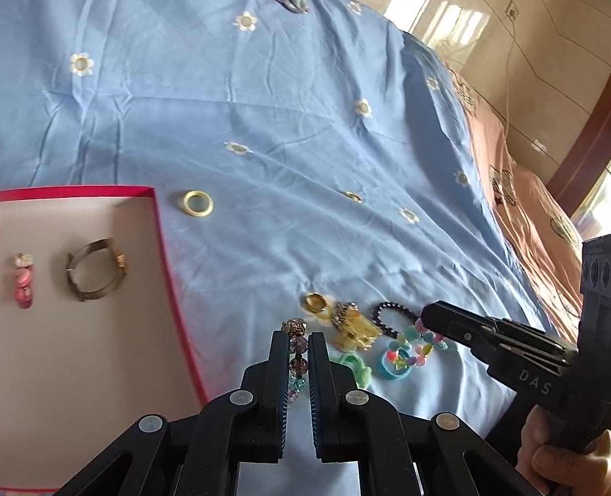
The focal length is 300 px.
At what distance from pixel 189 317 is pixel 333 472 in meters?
0.17

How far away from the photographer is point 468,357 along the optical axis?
317mm

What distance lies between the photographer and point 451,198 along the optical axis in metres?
0.69

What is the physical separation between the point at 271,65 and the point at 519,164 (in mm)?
1361

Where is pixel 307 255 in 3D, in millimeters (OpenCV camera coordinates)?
(2, 8, 352)

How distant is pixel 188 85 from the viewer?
442mm

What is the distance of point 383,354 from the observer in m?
0.28

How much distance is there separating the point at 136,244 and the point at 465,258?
0.53m

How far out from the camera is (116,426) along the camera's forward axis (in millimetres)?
143

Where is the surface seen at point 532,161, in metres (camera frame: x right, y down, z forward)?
(1.210, -0.480, 1.184)

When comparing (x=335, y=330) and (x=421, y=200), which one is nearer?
(x=335, y=330)

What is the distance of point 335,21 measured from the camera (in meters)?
0.54

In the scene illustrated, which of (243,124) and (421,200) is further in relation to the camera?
(421,200)

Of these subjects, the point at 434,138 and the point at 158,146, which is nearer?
the point at 158,146

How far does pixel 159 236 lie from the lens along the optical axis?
26.2 cm

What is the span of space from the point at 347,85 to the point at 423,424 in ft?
2.22

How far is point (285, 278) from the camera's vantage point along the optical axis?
0.31 metres

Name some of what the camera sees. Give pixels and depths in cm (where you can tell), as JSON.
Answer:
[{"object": "glossy cream wall", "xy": [525, 47]}, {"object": "peach-coloured blanket", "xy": [525, 200], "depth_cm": 100.4}]
